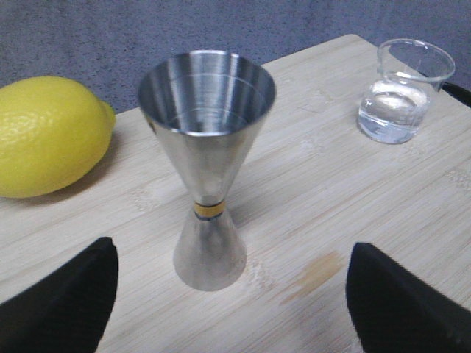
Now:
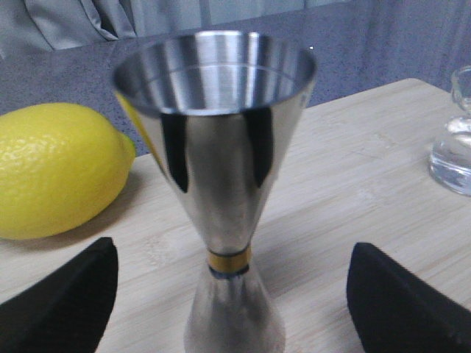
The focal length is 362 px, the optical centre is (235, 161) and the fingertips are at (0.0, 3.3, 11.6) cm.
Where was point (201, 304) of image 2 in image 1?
[188, 238]
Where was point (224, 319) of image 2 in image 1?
[205, 246]
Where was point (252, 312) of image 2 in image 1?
[225, 240]
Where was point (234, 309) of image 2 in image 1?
[212, 240]
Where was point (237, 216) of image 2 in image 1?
[217, 183]
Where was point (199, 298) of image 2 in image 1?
[186, 234]
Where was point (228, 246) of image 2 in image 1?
[209, 200]
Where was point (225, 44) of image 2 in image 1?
[213, 60]
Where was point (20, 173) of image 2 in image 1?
[26, 145]
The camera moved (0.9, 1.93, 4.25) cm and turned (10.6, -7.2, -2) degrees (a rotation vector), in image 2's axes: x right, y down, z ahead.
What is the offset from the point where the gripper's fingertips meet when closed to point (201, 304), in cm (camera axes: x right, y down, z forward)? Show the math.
Match in image 1: (188, 238)
Lens distortion: small
With the camera's turn undone = (188, 238) rotated by (-10.6, 7.2, 2) degrees = (228, 310)
Shift in x = 228 - 201 = 27 px
Pixels from centre = 228 - 235 = -7 px
Depth = (focal length * move right - pixels from centre * move ahead) / shift = (362 * 0.9 - (-7) * 4.25) / 27 = (325.8 - (-29.75)) / 27 = 355.55 / 27 = 13.2 cm
Right of the camera = (x - centre x) * depth / focal length = (201 - 235) * 13.2 / 362 = -1.2 cm
Down from the camera = (y - centre y) * depth / focal length = (304 - 161) * 13.2 / 362 = 5.2 cm
Offset = (right, down, depth) - fingertips = (-1.2, 5.2, 13.2) - (0.0, 3.3, 11.6) = (-1.2, 1.9, 1.6) cm
Between the fingers? no
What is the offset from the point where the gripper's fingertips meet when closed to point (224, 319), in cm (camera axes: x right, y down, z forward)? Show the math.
Match in image 1: (205, 246)
Lens distortion: small
With the camera's turn undone = (205, 246) rotated by (-10.6, 7.2, 2) degrees = (246, 320)
Shift in x = 246 - 224 = 22 px
Pixels from centre = 246 - 235 = 11 px
Depth = (focal length * move right - pixels from centre * move ahead) / shift = (362 * 0.9 - 11 * 4.25) / 22 = (325.8 - 46.75) / 22 = 279.05 / 22 = 12.7 cm
Right of the camera = (x - centre x) * depth / focal length = (224 - 235) * 12.7 / 362 = -0.4 cm
Down from the camera = (y - centre y) * depth / focal length = (319 - 161) * 12.7 / 362 = 5.5 cm
Offset = (right, down, depth) - fingertips = (-0.4, 5.5, 12.7) - (0.0, 3.3, 11.6) = (-0.4, 2.2, 1.1) cm
Between the fingers? no
